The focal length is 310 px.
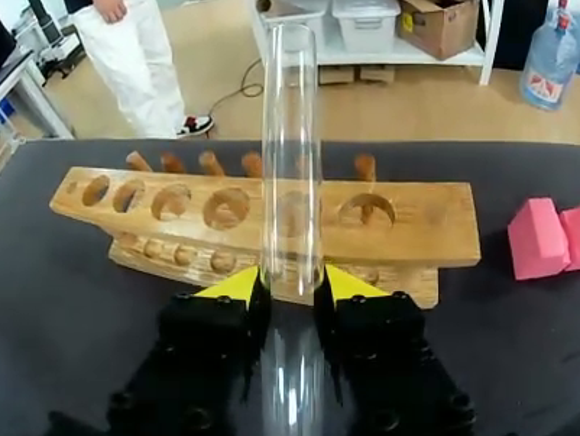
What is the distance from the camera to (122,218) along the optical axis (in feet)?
0.466

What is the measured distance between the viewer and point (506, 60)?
1190 millimetres

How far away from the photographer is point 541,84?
0.981m

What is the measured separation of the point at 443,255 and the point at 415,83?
1.511 metres

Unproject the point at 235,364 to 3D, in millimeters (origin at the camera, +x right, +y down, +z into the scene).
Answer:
(-15, 40, 75)

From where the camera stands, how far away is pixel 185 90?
1.703 metres

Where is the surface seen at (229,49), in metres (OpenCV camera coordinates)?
(-0.439, -1.148, 1.867)

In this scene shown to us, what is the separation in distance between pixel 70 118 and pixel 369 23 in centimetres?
232.0

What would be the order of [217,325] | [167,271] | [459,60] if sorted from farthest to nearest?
[459,60], [167,271], [217,325]

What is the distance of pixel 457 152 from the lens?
219 mm

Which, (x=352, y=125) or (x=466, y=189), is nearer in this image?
(x=466, y=189)

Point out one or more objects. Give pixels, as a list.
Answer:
- clear glass tube [288, 184]

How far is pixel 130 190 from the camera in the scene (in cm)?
15.4

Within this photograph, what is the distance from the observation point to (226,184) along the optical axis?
13.9 centimetres

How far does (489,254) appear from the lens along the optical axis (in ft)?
0.575

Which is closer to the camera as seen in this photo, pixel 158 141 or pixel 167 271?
pixel 167 271

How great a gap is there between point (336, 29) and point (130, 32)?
994mm

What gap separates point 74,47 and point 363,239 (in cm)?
404.7
